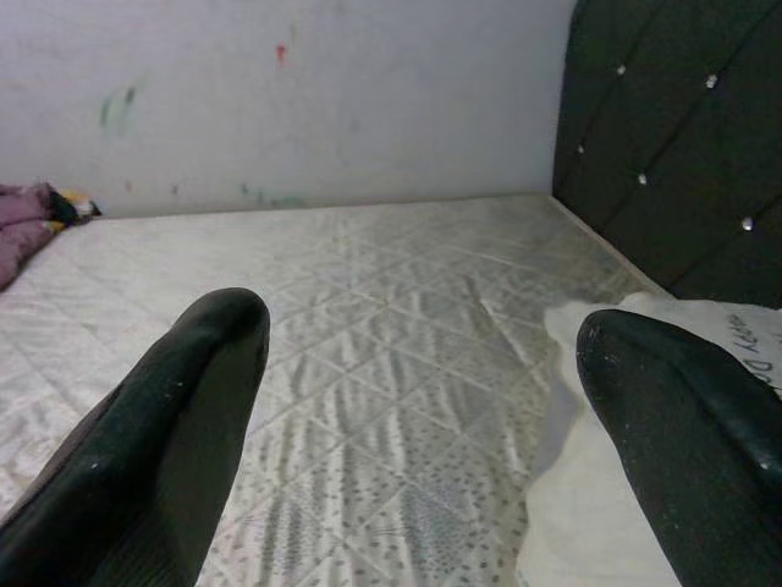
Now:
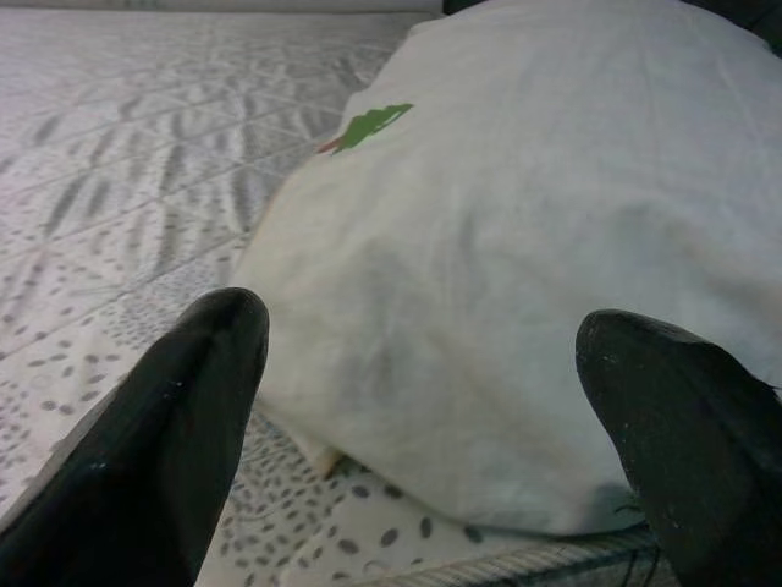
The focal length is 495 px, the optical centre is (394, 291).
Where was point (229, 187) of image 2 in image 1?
[400, 519]
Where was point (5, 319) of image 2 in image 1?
out of view
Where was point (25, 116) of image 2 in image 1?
hidden
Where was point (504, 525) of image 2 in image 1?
out of view
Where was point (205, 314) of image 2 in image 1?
on the gripper
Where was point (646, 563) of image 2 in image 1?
out of view
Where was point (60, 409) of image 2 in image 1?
out of view
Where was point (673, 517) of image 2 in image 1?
on the gripper
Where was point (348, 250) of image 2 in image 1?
out of view
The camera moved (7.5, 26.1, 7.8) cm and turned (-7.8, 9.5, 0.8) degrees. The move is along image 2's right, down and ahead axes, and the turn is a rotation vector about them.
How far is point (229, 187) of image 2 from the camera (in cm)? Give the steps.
Same point in image 1: (400, 519)
Lens distortion: small
With the camera's turn undone = (400, 519) rotated by (7.8, -9.5, -0.8) degrees = (322, 444)
Parallax in y = 444 − 187 = 257 px
Pixels from centre = 444 − 291 = 153 px
Depth = (focal length × move down − pixels from centre × move ahead) ÷ parallax = (495 × 26.1 − 153 × 7.8) ÷ 257 = (12919.5 − 1193.4) ÷ 257 = 11726.1 ÷ 257 = 45.6 cm
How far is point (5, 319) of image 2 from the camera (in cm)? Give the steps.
Same point in image 1: out of view, so can't triangulate
Estimated depth ≈ 29.8 cm
